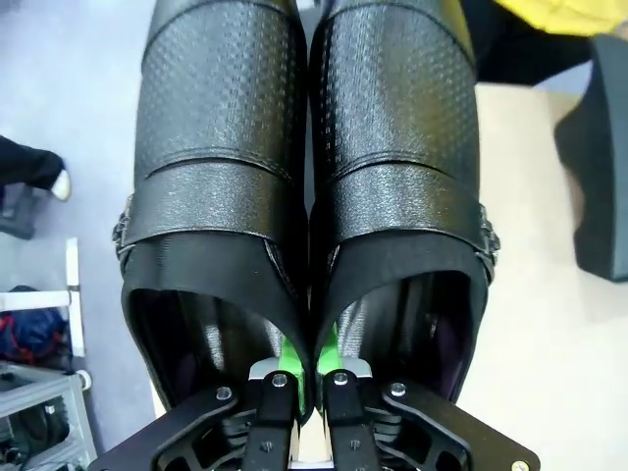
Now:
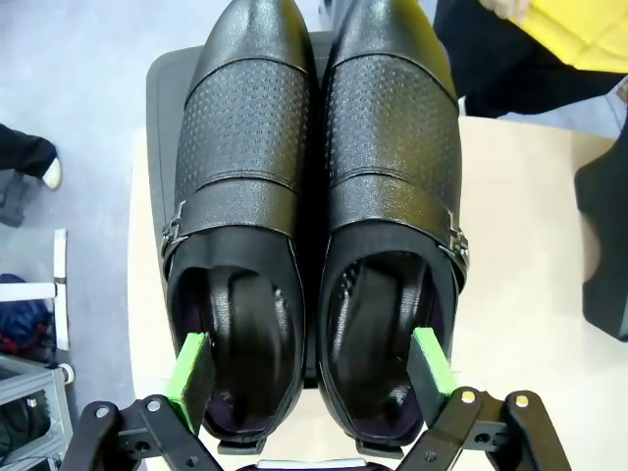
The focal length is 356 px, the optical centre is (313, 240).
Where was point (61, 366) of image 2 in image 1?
[78, 372]
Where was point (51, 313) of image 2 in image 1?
[66, 321]
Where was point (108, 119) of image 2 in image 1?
[113, 128]
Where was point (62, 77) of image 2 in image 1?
[65, 91]
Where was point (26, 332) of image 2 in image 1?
[41, 340]
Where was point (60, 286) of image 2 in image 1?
[74, 293]
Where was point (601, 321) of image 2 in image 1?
[594, 267]
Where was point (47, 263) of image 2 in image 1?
[60, 272]
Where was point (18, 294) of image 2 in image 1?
[32, 303]
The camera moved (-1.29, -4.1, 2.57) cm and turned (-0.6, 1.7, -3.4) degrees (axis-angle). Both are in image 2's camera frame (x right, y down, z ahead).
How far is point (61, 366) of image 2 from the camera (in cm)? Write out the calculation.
Match in image 1: (78, 372)
Lens distortion: too large to triangulate
Estimated depth ≈ 121.3 cm
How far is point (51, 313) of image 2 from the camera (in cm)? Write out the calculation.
Match in image 1: (66, 321)
Lens distortion: too large to triangulate
Estimated depth ≈ 128.6 cm
